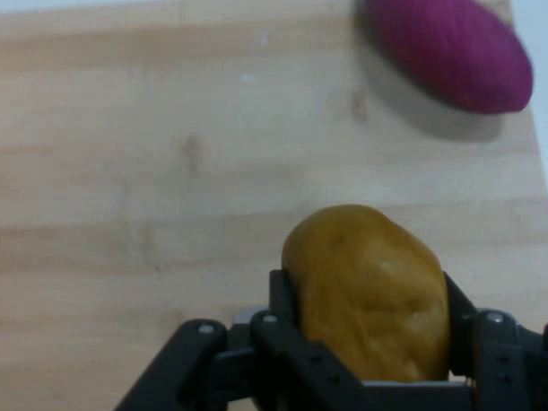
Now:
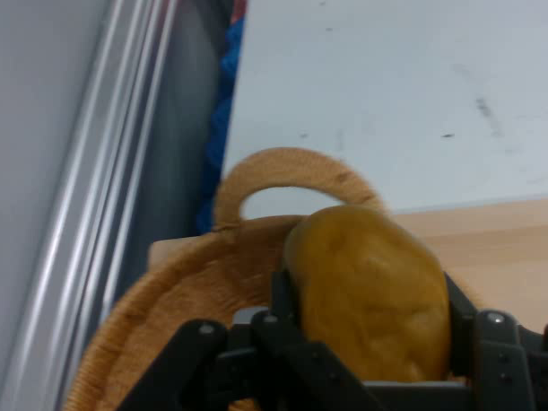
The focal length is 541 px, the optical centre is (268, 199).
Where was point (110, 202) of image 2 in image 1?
out of view
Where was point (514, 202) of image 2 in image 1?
[33, 15]
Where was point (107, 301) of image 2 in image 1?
out of view
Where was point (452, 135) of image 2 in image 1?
out of view
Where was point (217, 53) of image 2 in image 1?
out of view
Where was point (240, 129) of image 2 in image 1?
out of view
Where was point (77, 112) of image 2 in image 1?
out of view
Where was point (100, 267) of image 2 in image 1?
out of view
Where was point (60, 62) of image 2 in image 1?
out of view
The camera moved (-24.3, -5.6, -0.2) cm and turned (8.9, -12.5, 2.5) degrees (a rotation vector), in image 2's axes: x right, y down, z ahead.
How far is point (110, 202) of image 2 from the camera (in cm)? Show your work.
Same point in image 1: out of view, so can't triangulate
Estimated depth ≈ 56.7 cm
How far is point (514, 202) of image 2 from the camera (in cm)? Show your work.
Same point in image 1: (33, 15)
Lens distortion: small
Corrected for the turn = (33, 15) rotated by (-8.9, 12.5, -2.5) degrees = (164, 121)
Disparity in x = 164 - 514 = -350 px
Pixels from centre = 164 - 268 = -104 px
Depth = (focal length × move right - pixels from centre × move ahead) / disparity = (541 × (-24.3) - (-104) × (-0.2)) / (-350) = (-13146.3 - 20.8) / (-350) = -13167.1 / (-350) = 37.6 cm
